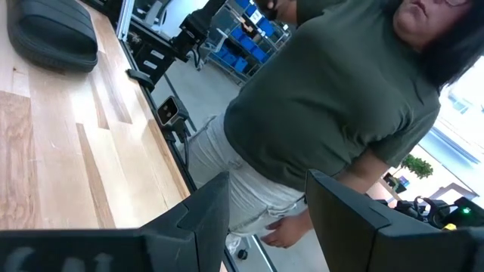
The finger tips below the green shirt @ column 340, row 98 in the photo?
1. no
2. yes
2. yes

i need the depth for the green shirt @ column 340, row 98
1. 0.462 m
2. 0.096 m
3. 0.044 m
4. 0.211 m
1. 0.462 m

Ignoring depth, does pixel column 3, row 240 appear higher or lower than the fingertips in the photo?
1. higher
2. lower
2. lower

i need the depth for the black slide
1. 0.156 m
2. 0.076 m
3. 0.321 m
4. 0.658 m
3. 0.321 m

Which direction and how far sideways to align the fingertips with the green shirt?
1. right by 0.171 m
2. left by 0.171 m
1. right by 0.171 m

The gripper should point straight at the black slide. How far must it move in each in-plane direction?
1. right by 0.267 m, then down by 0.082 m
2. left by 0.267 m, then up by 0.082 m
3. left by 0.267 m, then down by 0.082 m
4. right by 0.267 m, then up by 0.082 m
2. left by 0.267 m, then up by 0.082 m

